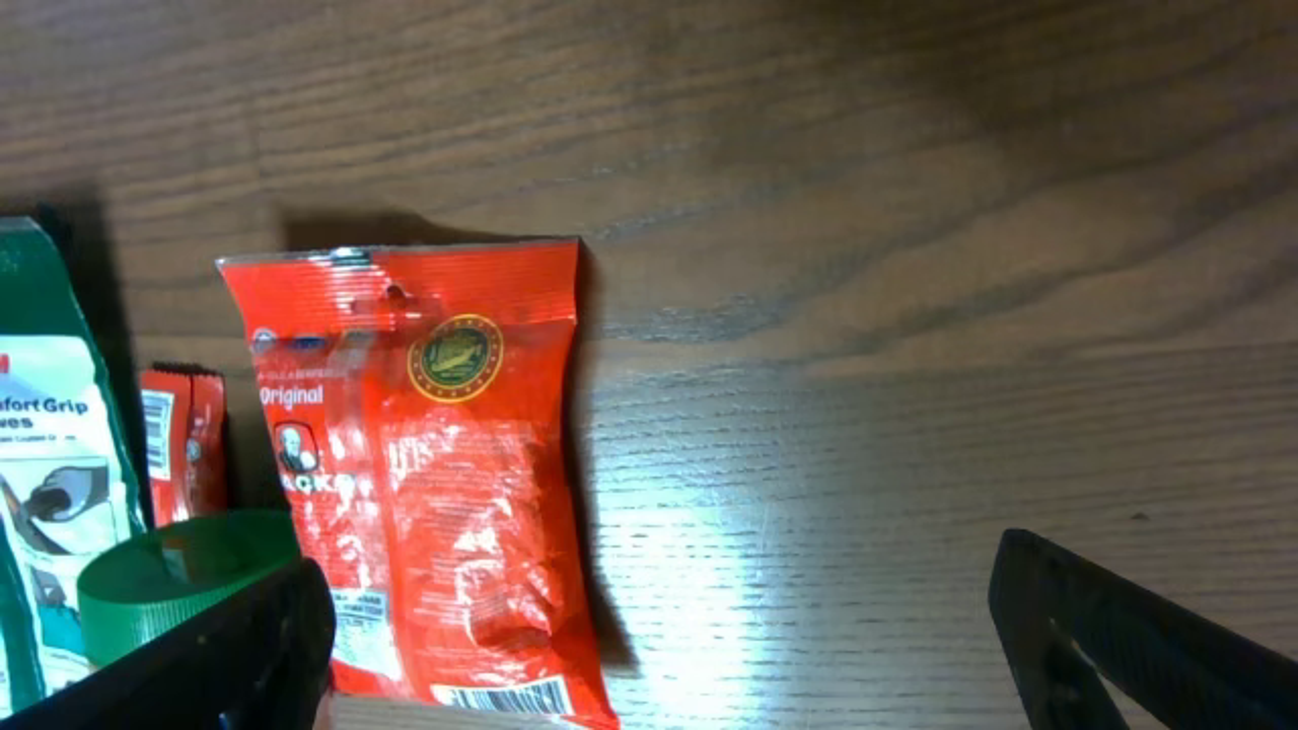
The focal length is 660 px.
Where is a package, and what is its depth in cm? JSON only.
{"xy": [183, 392], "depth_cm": 24.2}
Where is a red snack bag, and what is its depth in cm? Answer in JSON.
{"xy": [412, 337], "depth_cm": 19.7}
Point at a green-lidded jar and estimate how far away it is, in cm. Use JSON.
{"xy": [177, 568], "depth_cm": 20.8}
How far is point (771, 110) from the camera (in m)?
0.18
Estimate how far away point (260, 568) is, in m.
0.21
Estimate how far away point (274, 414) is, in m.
0.20
